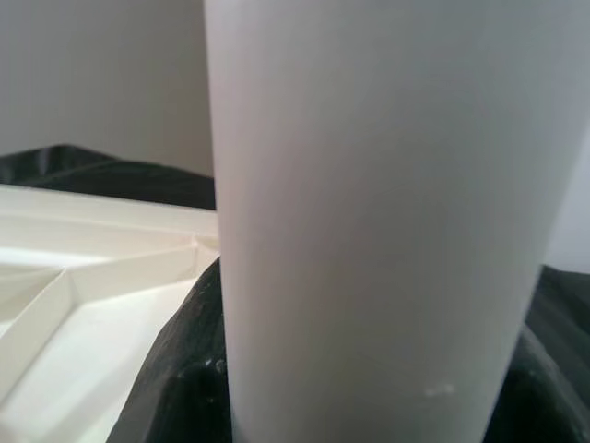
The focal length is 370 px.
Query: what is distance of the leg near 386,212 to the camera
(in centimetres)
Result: 4.9 centimetres.
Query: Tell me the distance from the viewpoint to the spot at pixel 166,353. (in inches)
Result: 2.5 inches.
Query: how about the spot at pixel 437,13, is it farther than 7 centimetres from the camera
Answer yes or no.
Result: No.
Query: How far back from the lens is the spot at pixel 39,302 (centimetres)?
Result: 24.6 centimetres.
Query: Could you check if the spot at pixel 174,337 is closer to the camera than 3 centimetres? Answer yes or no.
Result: No.
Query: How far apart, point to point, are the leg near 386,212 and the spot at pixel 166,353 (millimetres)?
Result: 43 millimetres.
